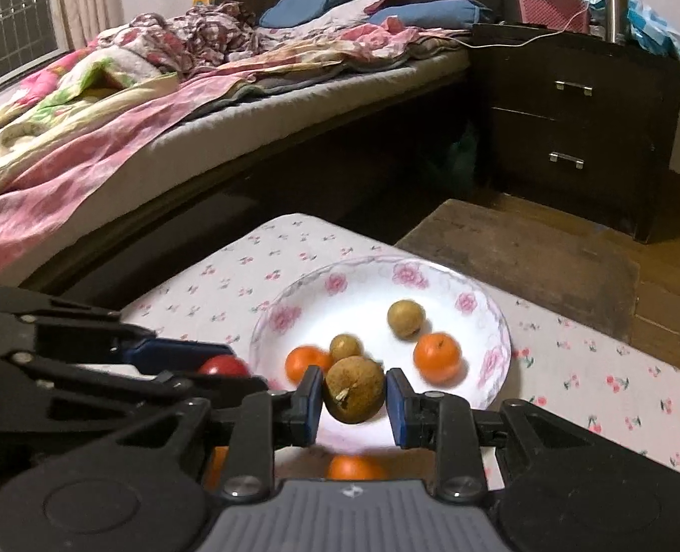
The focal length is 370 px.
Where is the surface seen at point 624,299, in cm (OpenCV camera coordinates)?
(29.1, 2.1, 30.0)

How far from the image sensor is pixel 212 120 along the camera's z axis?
40.6 centimetres

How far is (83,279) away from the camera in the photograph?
1.085ft

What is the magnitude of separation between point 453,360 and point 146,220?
1.173 feet

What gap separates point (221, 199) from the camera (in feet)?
1.47

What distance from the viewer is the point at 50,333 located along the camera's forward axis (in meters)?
0.13

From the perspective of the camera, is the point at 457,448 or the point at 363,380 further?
the point at 363,380

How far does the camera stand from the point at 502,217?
44.2 centimetres

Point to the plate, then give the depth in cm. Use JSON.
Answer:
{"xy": [494, 322], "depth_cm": 25.3}

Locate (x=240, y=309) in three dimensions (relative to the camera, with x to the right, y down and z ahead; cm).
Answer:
(-9.4, 3.1, 34.4)

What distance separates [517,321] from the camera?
280 mm

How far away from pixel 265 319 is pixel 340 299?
7.0cm

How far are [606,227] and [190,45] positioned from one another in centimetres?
128.1

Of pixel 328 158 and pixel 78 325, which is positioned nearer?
pixel 78 325

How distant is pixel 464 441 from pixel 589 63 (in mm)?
944

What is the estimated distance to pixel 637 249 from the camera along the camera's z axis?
0.74m

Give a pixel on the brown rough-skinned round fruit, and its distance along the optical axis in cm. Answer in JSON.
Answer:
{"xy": [354, 388], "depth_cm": 13.8}

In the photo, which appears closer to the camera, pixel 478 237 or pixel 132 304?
pixel 132 304

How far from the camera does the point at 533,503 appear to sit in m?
0.04
